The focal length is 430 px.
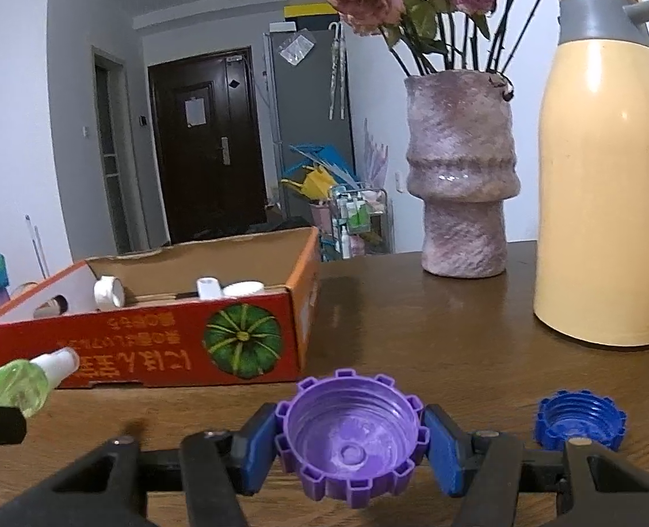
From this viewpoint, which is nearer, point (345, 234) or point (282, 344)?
point (282, 344)

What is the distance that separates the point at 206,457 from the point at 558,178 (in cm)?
32.4

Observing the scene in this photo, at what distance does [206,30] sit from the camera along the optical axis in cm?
413.4

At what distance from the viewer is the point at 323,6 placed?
9.272ft

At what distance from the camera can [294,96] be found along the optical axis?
2864mm

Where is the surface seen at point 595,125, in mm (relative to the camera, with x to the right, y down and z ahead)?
(197, -109, 261)

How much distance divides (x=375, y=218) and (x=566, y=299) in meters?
1.730

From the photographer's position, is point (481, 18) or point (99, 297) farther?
point (99, 297)

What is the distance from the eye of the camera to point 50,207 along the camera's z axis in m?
2.404

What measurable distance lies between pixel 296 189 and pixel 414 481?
265.7 cm

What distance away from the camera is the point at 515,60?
74.8cm

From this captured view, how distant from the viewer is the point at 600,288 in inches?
11.23

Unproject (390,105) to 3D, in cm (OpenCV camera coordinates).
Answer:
(28.6, -71.3, 182.0)

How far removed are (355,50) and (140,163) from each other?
2674 millimetres

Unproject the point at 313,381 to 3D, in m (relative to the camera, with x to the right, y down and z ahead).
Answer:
(-0.004, 0.041, 0.144)

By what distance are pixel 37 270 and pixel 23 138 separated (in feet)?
2.963

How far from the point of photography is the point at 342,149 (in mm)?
2995

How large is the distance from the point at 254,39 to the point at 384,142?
10.162ft

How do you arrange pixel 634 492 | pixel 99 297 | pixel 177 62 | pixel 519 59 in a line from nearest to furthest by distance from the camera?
pixel 634 492 < pixel 99 297 < pixel 519 59 < pixel 177 62

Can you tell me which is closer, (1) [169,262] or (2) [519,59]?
(1) [169,262]

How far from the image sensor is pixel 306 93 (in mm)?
2868

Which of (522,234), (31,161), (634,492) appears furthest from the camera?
(31,161)

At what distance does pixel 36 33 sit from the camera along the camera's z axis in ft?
6.830
